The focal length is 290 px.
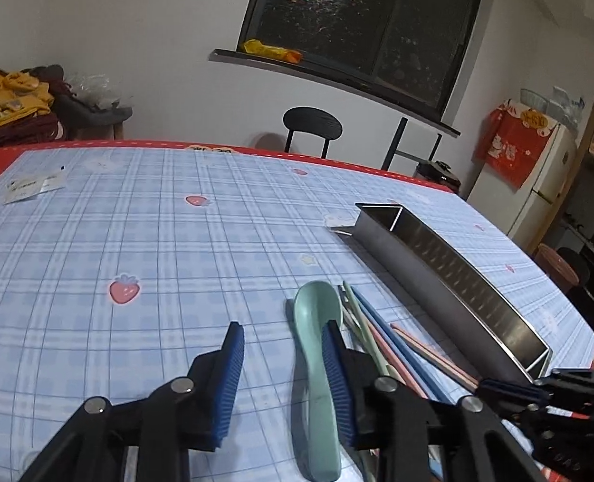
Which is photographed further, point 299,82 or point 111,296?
point 299,82

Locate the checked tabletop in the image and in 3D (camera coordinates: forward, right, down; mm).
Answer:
[103, 248], at (217, -169, 4)

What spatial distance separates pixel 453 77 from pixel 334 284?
6.494 ft

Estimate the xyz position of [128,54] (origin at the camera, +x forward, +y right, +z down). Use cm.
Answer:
(81.6, -63.2, -73.4)

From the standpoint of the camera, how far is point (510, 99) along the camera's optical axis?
1455 millimetres

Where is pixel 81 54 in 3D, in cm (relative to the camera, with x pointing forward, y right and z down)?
(71.6, -80.3, -73.9)

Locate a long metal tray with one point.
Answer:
(449,282)

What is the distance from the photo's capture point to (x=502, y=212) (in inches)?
63.07

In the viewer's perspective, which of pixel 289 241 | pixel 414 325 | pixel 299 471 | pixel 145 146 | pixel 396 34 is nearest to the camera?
pixel 299 471

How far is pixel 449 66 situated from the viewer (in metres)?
1.498

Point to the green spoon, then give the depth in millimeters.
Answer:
[316, 381], 162 millimeters

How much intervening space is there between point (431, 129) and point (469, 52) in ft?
2.243

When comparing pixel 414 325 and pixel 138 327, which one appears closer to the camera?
pixel 138 327

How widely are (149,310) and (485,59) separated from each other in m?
2.210

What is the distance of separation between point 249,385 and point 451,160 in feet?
6.833

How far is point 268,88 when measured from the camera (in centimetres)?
114.0

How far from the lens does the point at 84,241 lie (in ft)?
0.705

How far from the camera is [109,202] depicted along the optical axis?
0.274 meters

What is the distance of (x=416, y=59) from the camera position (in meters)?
1.406

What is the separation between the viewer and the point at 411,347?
229 millimetres
